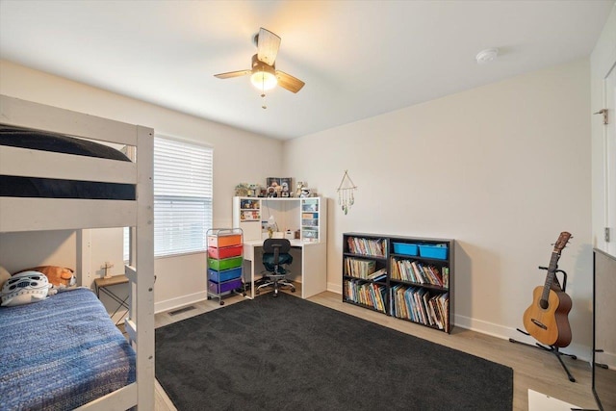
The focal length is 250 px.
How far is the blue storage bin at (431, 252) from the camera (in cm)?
262.3
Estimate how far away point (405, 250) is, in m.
2.88
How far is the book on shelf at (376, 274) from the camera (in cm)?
313.2
